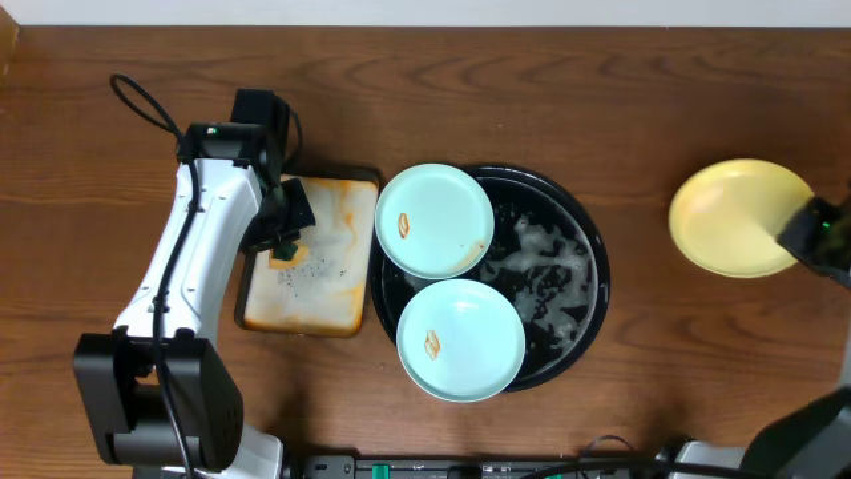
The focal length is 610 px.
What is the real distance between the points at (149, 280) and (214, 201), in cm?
8.7
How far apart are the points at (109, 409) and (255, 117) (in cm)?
32.3
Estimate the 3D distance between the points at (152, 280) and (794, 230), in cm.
68.1
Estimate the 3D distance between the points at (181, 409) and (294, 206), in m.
0.345
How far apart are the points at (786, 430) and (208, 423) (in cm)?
42.9
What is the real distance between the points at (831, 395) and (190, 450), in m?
0.461
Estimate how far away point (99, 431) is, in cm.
44.6
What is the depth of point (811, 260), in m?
0.696
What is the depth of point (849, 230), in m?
0.560
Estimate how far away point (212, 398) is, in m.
0.441
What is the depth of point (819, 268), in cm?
69.3
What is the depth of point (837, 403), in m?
0.411
